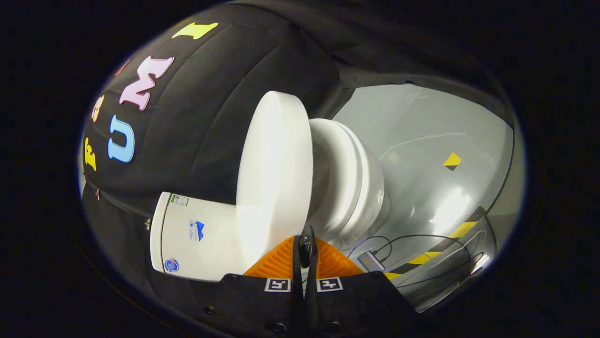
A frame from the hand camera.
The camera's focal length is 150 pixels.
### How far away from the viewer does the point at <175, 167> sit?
Maybe 0.656 m.

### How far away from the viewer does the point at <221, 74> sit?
Maybe 0.489 m.

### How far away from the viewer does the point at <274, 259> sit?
Maybe 0.095 m.

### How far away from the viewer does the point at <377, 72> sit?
Maybe 0.629 m.

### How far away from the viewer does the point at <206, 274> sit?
Maybe 0.240 m.

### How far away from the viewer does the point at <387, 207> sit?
Maybe 0.483 m.

